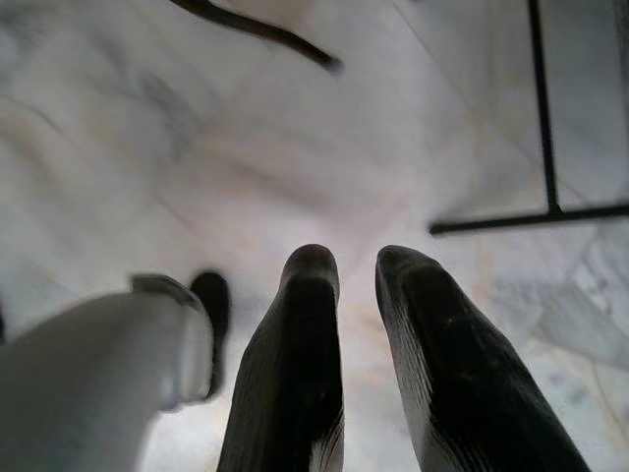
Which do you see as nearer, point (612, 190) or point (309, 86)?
point (309, 86)

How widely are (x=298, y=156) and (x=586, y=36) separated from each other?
2.377 feet

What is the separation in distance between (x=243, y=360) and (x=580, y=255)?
79.6 centimetres

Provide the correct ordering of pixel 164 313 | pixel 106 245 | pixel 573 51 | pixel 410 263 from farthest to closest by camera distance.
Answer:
pixel 573 51, pixel 106 245, pixel 164 313, pixel 410 263

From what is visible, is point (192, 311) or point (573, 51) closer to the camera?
point (192, 311)

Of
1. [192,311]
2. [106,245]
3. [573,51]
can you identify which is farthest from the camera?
[573,51]

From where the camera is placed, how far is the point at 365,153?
25.61 inches

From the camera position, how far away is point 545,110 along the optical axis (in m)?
0.561

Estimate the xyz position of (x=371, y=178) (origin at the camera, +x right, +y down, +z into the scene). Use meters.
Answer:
(0.092, -0.086, 0.651)

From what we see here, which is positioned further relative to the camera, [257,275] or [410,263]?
[257,275]

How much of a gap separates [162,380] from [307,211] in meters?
0.439

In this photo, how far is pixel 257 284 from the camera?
626 millimetres

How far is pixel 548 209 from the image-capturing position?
20.20 inches

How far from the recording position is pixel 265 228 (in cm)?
63.1

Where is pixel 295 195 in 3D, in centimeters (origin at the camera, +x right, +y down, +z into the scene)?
(-3.1, -5.8, 63.7)

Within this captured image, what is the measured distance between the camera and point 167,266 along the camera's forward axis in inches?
24.16

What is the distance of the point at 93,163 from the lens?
0.606 m

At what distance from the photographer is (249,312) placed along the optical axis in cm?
62.3

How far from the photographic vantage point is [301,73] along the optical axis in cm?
62.6

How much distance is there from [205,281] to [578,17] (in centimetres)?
95.4

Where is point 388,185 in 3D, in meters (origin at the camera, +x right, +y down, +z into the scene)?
(0.122, -0.075, 0.654)

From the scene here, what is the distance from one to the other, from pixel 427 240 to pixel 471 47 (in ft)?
1.245

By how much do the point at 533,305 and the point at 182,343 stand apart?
62.1cm
